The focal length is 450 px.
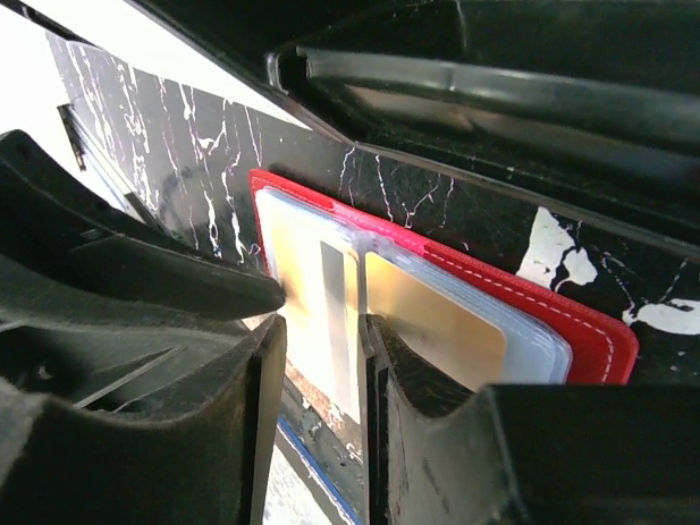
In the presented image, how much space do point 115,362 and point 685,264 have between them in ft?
0.562

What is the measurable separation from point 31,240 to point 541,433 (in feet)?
0.629

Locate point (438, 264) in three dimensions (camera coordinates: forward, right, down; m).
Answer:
(0.128, 0.025, 0.001)

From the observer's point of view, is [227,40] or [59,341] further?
[59,341]

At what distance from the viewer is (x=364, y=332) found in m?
0.121

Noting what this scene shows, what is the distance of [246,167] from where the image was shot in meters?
0.210

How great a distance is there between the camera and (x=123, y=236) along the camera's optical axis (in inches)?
6.74

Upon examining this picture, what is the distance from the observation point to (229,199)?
0.799 feet

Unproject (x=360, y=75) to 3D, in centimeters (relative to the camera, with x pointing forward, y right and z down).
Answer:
(6.5, 0.1, -2.7)

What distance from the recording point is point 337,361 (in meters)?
0.191

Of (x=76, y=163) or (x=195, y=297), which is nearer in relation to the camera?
(x=195, y=297)

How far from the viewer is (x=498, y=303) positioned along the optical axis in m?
0.114

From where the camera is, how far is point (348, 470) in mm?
270

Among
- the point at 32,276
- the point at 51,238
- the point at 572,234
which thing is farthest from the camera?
the point at 51,238

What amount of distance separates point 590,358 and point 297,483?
337mm

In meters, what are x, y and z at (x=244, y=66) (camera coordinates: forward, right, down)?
(0.073, -0.017, -0.032)

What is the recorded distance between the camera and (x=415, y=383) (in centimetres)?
8.4

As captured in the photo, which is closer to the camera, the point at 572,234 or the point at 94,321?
the point at 572,234

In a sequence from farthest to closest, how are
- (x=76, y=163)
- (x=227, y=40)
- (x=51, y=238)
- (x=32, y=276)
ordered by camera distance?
(x=76, y=163)
(x=51, y=238)
(x=32, y=276)
(x=227, y=40)

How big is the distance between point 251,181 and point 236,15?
0.462 ft

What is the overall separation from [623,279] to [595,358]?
0.064ft

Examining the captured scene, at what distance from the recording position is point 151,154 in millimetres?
330

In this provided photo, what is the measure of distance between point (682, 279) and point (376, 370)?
0.200 ft
